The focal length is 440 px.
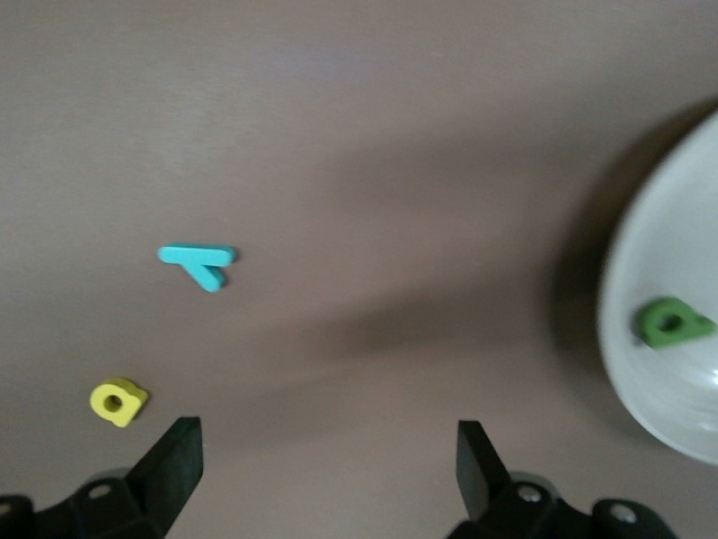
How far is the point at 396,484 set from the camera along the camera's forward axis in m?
0.26

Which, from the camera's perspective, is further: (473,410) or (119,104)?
(473,410)

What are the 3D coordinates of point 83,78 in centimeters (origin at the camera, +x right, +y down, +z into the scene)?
(-12.7, -8.8, 19.6)

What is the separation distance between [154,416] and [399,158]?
0.659ft

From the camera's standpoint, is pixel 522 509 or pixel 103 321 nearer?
pixel 522 509

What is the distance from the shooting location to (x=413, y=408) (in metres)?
0.25

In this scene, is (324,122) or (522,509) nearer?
(522,509)

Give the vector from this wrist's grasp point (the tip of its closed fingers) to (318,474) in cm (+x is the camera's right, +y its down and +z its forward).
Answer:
(-1.6, 6.3, 9.8)

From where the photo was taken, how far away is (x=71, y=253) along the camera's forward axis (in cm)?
22.2

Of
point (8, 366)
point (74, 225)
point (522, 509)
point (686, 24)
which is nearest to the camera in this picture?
point (522, 509)

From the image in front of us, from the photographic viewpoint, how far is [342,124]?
0.20 metres

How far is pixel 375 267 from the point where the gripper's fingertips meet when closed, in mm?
86

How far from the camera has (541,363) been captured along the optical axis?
23.5cm

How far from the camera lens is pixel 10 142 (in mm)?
205

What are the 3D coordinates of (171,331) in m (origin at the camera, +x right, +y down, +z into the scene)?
(-0.103, 0.033, 0.234)

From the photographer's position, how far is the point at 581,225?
0.21 metres

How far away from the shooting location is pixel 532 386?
0.788ft

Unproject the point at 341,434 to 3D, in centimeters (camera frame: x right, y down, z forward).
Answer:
(-1.2, 9.5, 25.3)

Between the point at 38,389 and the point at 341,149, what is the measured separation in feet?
0.72

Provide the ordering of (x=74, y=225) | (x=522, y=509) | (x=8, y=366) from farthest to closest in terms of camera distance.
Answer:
(x=8, y=366) → (x=74, y=225) → (x=522, y=509)

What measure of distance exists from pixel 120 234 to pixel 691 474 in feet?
1.15

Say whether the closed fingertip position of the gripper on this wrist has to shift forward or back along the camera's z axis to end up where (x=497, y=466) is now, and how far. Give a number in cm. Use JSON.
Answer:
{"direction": "back", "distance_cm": 4.6}

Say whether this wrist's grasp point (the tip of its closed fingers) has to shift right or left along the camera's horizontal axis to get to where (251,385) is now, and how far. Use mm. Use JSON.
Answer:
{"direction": "left", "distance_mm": 51}

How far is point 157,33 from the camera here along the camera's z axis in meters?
0.19

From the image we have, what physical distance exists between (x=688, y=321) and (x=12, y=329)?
1.161 feet

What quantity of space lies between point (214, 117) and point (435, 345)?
0.520ft

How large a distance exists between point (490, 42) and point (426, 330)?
0.460 feet
